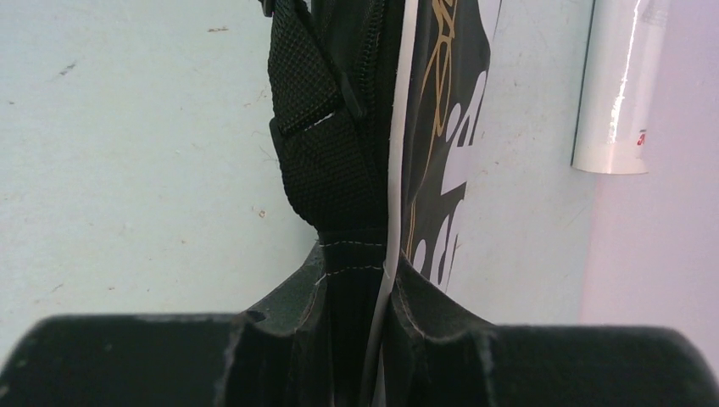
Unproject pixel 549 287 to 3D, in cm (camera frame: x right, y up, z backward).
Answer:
(24.0, -10.7, -46.7)

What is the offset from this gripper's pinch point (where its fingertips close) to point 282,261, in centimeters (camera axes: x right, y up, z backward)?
(-5.1, -2.1, -9.3)

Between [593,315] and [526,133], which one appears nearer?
[526,133]

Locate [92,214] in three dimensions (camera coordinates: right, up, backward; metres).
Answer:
(-0.132, -0.006, -0.177)

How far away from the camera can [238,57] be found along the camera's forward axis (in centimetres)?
20.0

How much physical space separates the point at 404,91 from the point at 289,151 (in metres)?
0.032

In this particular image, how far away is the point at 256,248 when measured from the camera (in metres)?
0.230

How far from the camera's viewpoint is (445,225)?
282 millimetres

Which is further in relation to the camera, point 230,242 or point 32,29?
point 230,242

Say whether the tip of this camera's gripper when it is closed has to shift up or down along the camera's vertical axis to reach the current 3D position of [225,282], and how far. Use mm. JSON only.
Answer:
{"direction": "down", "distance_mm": 32}

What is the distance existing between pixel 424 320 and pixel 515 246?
1.183 feet

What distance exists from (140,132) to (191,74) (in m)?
0.039

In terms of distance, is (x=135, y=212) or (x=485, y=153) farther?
(x=485, y=153)

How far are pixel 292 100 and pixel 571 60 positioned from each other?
40.1 cm

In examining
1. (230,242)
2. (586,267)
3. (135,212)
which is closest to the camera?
(135,212)

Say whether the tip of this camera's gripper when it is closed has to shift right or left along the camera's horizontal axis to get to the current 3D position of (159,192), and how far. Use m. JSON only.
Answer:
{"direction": "left", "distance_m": 0.106}

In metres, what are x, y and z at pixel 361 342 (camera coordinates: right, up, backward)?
(0.000, -0.036, -0.095)

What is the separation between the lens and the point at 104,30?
6.50 inches

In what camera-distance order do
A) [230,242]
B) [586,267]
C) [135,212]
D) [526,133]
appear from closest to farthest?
1. [135,212]
2. [230,242]
3. [526,133]
4. [586,267]

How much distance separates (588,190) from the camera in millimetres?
471

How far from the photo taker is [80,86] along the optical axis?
16.4 centimetres

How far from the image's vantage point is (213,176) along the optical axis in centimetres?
20.6

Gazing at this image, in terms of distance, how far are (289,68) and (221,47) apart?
0.424 ft

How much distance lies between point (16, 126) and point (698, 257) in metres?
0.592

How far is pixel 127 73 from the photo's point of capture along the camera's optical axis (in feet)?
0.569

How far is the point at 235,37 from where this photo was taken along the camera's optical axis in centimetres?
19.7

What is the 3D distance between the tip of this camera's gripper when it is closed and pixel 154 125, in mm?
123
